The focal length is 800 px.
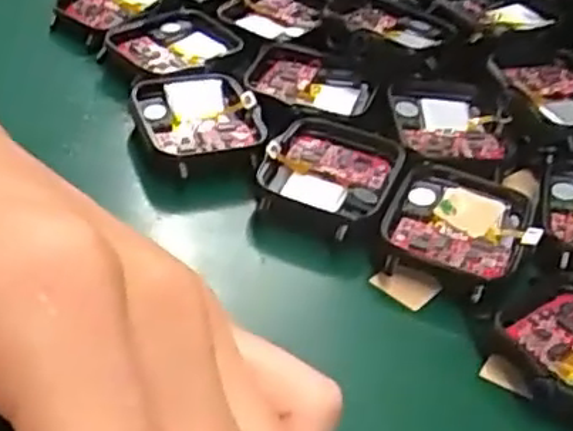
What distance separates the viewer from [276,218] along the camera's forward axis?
229 millimetres

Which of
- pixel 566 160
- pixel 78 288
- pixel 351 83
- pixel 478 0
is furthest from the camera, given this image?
pixel 478 0

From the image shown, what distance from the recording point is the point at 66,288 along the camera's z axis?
0.364 feet

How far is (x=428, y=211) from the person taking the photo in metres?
0.234

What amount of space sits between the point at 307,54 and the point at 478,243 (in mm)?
100

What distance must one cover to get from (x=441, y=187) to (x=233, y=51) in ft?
0.302

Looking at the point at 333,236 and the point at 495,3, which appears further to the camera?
the point at 495,3

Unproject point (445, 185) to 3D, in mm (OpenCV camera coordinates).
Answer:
(45, -8, 242)

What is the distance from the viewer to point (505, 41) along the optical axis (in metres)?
0.291

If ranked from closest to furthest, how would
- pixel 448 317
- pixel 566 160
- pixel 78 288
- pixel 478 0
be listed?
pixel 78 288, pixel 448 317, pixel 566 160, pixel 478 0

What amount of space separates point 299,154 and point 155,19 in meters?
0.088

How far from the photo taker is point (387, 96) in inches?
10.91

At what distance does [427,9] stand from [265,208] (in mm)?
121

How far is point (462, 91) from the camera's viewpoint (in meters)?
0.281

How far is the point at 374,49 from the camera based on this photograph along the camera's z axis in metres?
0.285

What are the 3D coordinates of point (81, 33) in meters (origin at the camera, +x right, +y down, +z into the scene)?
(-0.075, -0.066, 0.292)

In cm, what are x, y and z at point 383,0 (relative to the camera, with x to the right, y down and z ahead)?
(3.5, -8.0, 31.6)

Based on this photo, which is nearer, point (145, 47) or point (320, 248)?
point (320, 248)

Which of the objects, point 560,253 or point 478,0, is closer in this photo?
point 560,253

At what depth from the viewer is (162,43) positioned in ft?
0.950

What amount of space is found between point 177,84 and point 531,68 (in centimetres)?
11.7

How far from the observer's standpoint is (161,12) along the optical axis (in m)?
0.298

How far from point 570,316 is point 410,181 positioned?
58 millimetres
